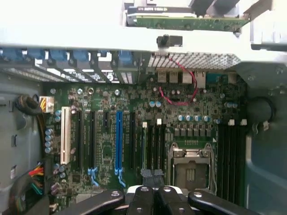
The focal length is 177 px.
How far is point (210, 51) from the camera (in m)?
0.135
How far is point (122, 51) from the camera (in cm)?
15.8
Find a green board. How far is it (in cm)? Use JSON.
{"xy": [188, 22], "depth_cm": 22.9}
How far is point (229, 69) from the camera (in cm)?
24.9
